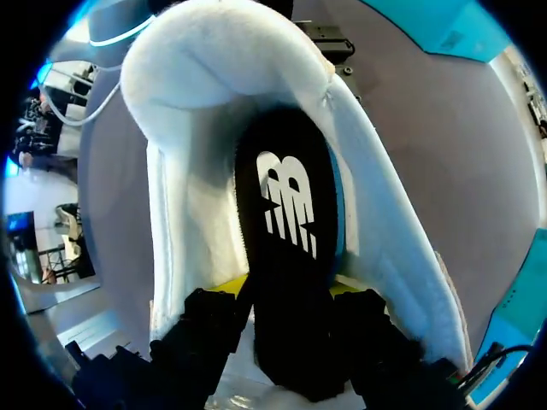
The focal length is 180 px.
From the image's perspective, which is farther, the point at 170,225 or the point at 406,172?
the point at 406,172

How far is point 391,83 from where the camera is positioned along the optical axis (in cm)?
11.6

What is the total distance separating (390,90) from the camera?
11.7 cm

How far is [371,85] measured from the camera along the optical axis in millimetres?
119

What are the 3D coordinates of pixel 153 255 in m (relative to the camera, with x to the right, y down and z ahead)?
(-0.142, 0.049, 0.151)

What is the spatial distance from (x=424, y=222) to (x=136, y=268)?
30.9cm

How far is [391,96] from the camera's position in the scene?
11.7 cm

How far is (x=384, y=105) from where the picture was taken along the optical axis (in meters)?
0.119

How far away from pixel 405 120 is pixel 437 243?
0.112 metres

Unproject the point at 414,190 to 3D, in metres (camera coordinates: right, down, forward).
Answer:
(0.106, -0.016, 0.119)

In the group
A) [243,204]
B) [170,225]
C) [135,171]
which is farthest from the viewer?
[135,171]

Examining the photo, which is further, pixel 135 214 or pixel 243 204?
pixel 135 214

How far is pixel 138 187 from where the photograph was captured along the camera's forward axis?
0.150 m

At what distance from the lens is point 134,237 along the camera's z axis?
0.504 feet

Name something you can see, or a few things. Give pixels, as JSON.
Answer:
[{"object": "black insole", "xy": [291, 231]}]

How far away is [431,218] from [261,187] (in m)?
0.141

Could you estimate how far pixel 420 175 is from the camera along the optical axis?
11.8 cm
